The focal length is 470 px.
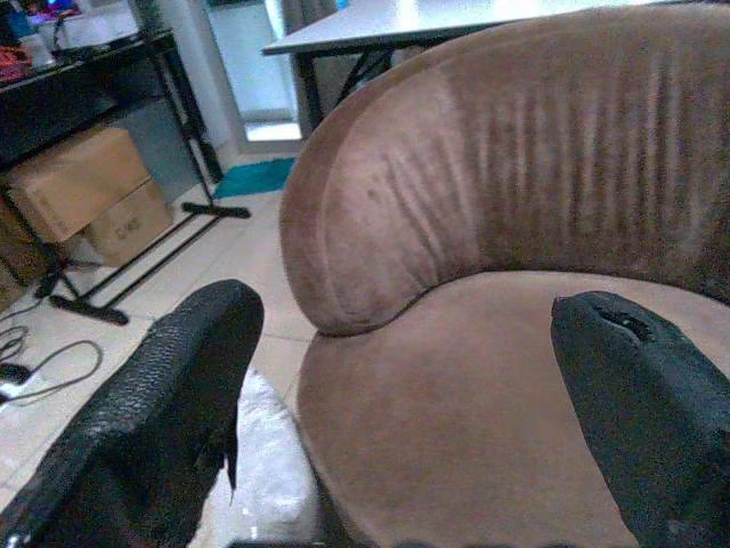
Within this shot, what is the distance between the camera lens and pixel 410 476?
533 mm

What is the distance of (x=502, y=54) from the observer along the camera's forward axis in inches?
28.25

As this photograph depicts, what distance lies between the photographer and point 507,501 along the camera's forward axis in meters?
0.49

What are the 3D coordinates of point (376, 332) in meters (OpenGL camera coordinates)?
(0.012, -0.092, -0.738)

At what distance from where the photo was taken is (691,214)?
0.66m

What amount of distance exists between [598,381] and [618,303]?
15 mm

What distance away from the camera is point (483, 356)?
2.082 ft

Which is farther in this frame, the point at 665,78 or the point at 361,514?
the point at 665,78

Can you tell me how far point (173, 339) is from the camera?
0.235 ft

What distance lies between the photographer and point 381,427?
586mm

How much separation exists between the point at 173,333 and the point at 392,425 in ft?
1.78

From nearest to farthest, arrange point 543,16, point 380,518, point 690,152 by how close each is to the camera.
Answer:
1. point 380,518
2. point 690,152
3. point 543,16

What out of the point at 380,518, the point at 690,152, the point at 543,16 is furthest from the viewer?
the point at 543,16

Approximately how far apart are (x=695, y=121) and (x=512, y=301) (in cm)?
34.7

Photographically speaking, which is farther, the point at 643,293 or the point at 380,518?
the point at 643,293

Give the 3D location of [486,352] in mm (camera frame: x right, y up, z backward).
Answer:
(160, -107, -640)

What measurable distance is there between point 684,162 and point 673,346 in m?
0.71

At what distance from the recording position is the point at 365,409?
2.019 feet

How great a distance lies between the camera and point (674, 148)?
0.65 m

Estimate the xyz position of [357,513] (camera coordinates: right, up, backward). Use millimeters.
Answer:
(-14, -280, -547)

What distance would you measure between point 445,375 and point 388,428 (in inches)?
4.10

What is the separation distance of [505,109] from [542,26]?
0.14 m
